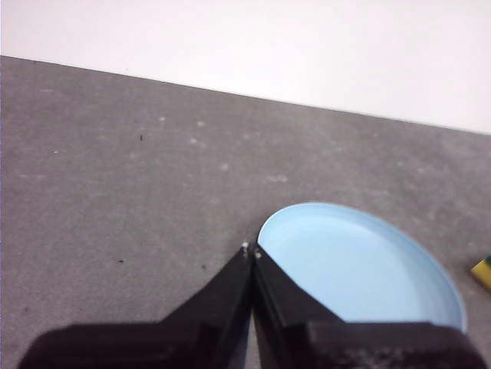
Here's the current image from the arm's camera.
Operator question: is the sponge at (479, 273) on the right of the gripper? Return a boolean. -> True
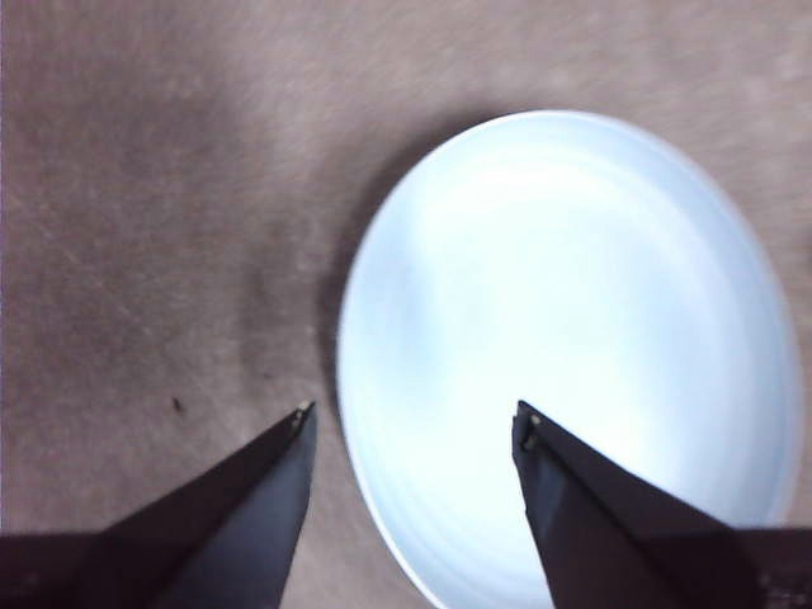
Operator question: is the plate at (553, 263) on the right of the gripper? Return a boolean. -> True
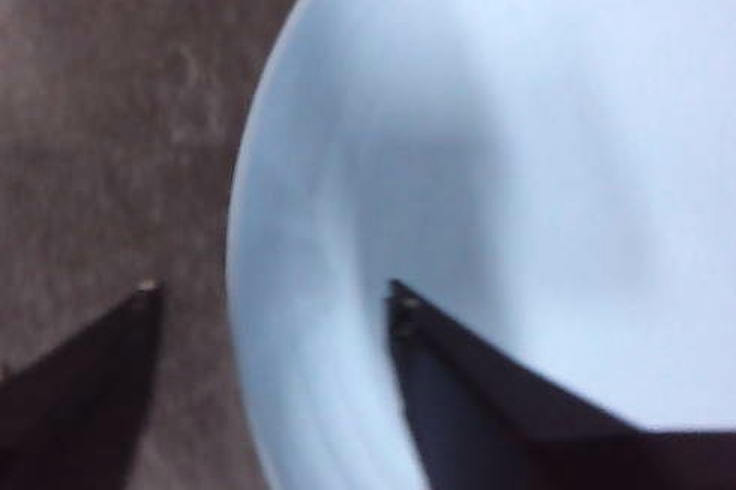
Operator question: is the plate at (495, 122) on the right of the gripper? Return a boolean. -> True
